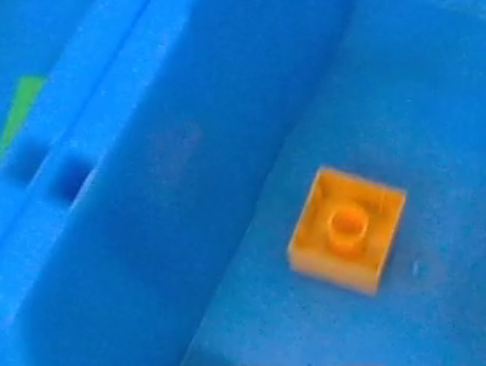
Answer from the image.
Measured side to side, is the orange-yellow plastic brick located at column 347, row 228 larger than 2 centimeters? yes
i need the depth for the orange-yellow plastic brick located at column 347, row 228 23.6 centimeters from the camera.
